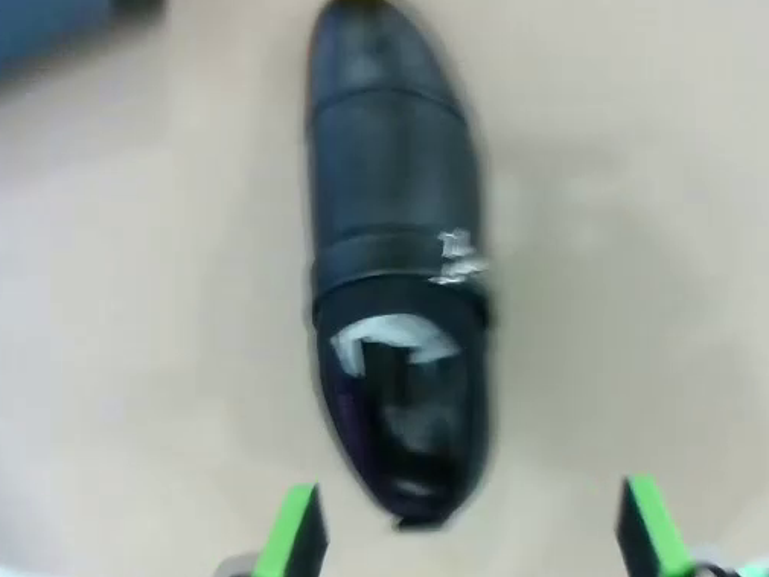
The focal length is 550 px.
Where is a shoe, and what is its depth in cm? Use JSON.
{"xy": [395, 183], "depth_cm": 23.0}
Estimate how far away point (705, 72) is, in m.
0.27
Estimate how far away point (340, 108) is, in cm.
23.8
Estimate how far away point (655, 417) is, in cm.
32.3
